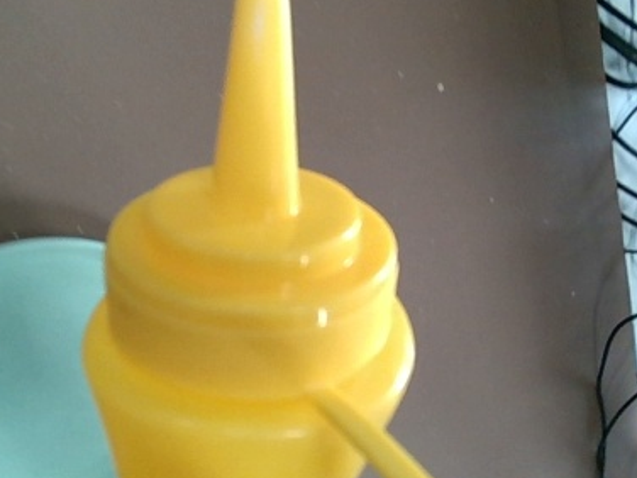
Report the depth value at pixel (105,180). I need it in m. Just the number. 0.357
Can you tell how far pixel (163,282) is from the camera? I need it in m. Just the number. 0.075
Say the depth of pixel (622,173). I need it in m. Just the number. 0.590
